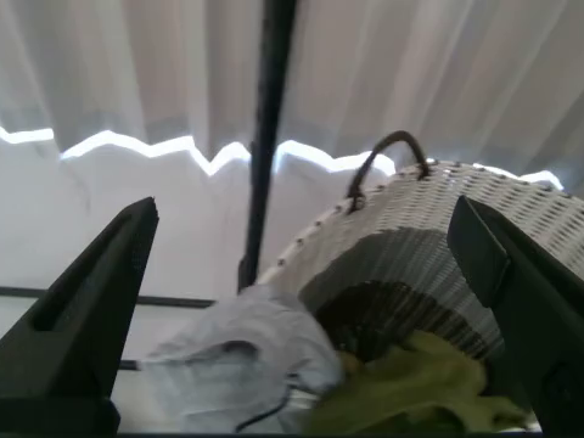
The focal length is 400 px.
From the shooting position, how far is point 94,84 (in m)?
1.056

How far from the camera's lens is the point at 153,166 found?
115.0 centimetres

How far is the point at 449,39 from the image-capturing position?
98.9 centimetres

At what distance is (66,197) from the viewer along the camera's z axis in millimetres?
1017

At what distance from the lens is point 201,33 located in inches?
36.76

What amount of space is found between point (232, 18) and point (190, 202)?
1.577 feet

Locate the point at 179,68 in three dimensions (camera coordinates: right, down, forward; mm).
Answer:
(-302, -402, 1028)

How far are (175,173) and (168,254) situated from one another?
30.1cm

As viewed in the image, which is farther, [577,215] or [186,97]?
[186,97]

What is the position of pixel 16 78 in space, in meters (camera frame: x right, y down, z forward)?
(-0.757, -0.387, 1.025)

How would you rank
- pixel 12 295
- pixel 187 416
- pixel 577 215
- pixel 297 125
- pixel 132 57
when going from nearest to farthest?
pixel 187 416
pixel 577 215
pixel 12 295
pixel 132 57
pixel 297 125

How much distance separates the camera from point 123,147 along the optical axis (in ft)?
3.874

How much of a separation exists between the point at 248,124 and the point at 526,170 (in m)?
0.930

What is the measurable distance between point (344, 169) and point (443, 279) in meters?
0.606

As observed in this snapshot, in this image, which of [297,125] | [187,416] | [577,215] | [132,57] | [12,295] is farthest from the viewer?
[297,125]

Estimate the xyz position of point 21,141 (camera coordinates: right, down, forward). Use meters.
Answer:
(-0.821, -0.235, 1.136)

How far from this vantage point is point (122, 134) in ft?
3.857

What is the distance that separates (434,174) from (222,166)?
75.8 centimetres

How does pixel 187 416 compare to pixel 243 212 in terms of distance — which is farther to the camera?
pixel 243 212

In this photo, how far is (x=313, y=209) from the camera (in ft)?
3.693

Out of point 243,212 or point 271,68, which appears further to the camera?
point 243,212

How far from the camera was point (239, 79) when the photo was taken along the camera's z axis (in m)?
1.040

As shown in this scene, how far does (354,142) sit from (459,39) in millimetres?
388
